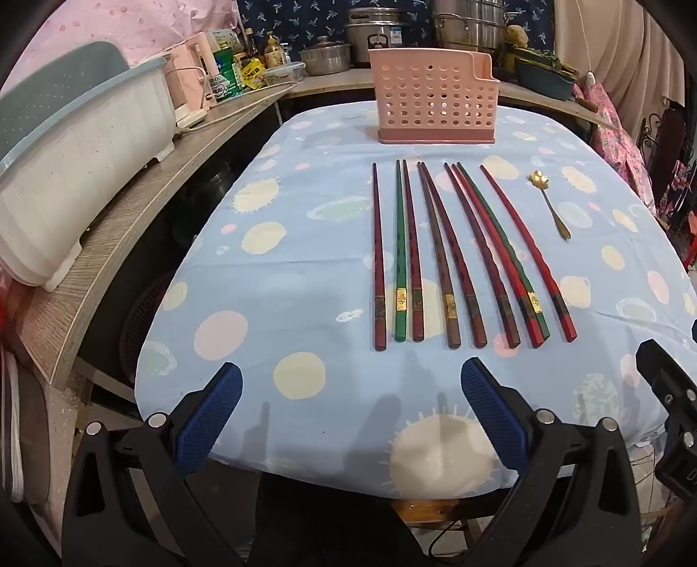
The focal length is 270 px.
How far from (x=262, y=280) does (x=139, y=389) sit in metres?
0.156

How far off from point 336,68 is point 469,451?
1.044 m

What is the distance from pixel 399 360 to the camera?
16.4 centimetres

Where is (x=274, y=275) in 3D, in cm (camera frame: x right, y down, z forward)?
(-6.4, -0.6, 22.3)

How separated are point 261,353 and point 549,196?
34.6cm

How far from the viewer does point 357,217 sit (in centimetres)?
25.4

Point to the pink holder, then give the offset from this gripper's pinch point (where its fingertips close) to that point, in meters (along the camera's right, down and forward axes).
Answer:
(431, 103), offset (0.114, -0.285, 0.170)

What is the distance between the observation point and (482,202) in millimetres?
243

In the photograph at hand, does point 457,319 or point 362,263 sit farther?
point 362,263

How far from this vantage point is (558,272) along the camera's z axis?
0.598 ft

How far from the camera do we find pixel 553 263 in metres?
0.189

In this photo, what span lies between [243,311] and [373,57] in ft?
1.111

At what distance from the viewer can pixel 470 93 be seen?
276 millimetres

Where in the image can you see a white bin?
[82,170]

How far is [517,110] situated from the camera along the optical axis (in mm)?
461

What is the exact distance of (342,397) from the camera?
153 mm

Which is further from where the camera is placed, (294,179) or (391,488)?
(294,179)

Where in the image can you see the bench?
(270, 227)

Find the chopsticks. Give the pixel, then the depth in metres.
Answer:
(459, 257), 0.205 metres

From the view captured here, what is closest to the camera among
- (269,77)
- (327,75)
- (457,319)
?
(457,319)

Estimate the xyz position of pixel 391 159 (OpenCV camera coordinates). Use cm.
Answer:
(5.4, -16.0, 31.9)
